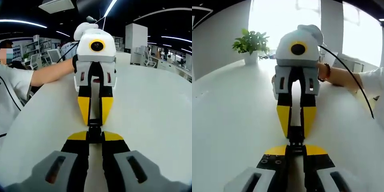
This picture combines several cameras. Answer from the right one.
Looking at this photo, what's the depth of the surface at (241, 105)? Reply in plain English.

It's roughly 0.210 m from the lens.

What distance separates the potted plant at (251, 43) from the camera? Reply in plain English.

Estimated at 0.652 m.

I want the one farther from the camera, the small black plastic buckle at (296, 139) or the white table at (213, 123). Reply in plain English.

The white table is farther.

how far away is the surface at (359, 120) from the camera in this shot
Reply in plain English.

Somewhere near 0.154 m.

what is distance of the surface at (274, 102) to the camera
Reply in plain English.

About 0.221 m.

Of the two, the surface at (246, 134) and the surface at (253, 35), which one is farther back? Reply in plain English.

the surface at (253, 35)

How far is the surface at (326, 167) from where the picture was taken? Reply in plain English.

Its depth is about 0.053 m.

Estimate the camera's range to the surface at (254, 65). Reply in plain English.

It's 0.745 m away.

